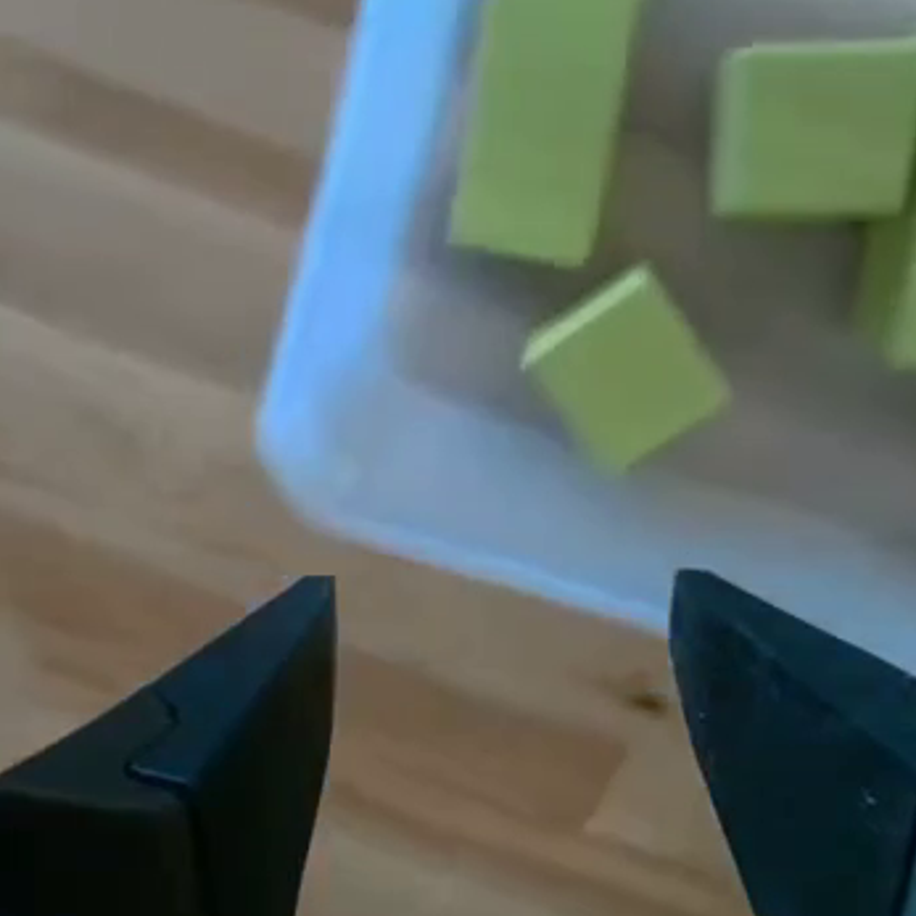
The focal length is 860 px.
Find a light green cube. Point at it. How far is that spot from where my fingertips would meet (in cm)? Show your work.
Where the fingertips would meet: at (512, 607), depth ~ 10.9 cm
Light green cube: at (624, 368), depth ~ 17.7 cm
Forward = object depth - fingertip depth = 17.7 - 10.9 = 6.8 cm
Right of the fingertips ~ 3.0 cm
Down from the fingertips ~ -3.8 cm
Total distance = sqrt(forward**2 + right**2 + down**2) = sqrt(6.8**2 + 3.0**2 + (-3.8)**2) = 8.3 cm
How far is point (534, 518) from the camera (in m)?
0.22
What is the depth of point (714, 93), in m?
0.18
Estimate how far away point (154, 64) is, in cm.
19.5
